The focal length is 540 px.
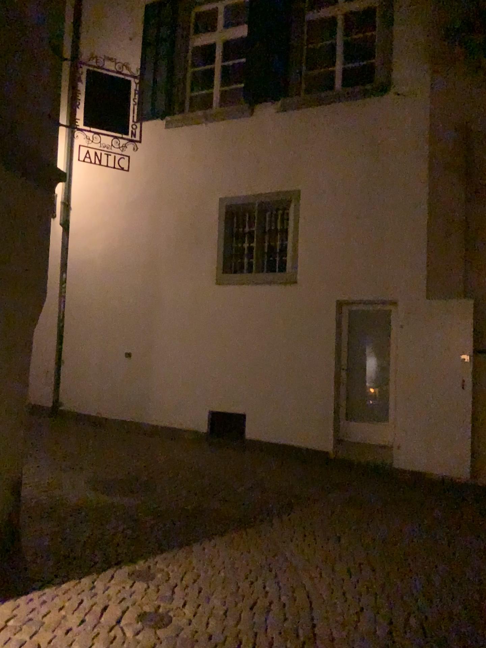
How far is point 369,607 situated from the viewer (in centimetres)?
348

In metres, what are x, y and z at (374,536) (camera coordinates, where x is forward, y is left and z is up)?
(4.71, -1.16, -1.92)

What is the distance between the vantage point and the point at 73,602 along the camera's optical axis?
10.8 feet

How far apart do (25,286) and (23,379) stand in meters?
0.72

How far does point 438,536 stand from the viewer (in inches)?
188

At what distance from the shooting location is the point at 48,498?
4.78 meters

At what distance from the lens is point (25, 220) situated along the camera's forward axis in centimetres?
406

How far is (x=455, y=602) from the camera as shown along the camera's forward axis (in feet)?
11.7

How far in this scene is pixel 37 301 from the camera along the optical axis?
4.26 meters

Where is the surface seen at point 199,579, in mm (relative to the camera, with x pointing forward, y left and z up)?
(3740, 291, -1820)

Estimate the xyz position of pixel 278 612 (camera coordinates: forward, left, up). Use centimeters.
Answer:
(335, -23, -184)

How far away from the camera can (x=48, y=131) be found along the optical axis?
14.3 feet

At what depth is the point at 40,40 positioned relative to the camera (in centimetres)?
425

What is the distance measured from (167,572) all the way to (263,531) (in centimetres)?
115
